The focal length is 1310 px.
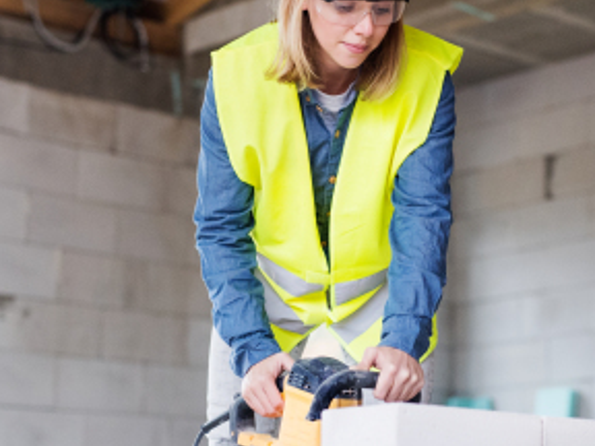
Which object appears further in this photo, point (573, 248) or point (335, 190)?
point (573, 248)

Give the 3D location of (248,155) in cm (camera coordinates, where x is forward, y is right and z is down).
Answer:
(207, -8, -10)

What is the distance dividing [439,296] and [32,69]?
159 inches

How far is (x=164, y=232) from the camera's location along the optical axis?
594 centimetres

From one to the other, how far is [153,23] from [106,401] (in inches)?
69.7

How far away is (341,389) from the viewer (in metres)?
1.68

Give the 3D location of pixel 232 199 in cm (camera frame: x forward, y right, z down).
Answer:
(208, -10, -4)

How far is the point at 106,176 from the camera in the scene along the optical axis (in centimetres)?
580

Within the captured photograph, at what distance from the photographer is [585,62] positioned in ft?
20.4

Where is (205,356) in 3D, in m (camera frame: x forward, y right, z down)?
(5.93, -0.41, 0.60)

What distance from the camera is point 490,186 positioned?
21.7 ft

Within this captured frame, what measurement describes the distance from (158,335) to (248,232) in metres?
3.82

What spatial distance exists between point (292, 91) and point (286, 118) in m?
0.04

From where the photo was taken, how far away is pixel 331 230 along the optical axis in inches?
80.4

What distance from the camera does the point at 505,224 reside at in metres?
6.50

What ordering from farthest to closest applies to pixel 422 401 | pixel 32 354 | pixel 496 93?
pixel 496 93 → pixel 32 354 → pixel 422 401

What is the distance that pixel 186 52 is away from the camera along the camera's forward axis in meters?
6.21

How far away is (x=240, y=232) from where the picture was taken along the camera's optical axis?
209 cm

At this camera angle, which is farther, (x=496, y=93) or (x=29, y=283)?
(x=496, y=93)

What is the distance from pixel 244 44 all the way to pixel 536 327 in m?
4.40

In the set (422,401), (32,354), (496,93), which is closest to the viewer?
(422,401)

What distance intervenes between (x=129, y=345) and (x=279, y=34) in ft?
12.7

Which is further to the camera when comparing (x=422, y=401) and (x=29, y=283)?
(x=29, y=283)
